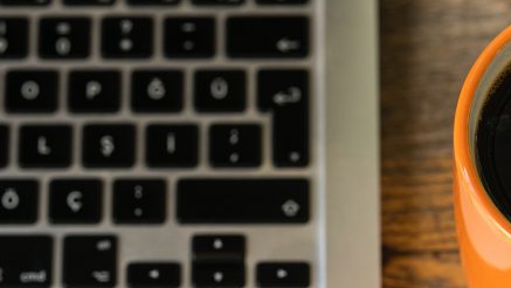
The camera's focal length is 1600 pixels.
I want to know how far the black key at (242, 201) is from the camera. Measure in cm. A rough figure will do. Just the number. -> 49
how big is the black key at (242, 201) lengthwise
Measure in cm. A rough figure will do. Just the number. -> 4
